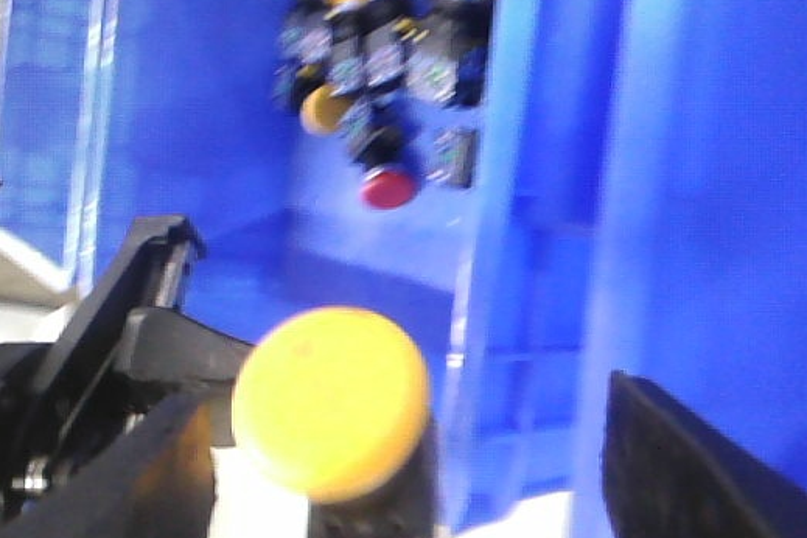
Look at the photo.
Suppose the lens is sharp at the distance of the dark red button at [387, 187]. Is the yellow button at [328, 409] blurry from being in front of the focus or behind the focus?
in front of the focus

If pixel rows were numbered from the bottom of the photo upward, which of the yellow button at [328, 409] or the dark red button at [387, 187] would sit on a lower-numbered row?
the yellow button

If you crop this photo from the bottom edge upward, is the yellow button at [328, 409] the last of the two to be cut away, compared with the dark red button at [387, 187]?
no

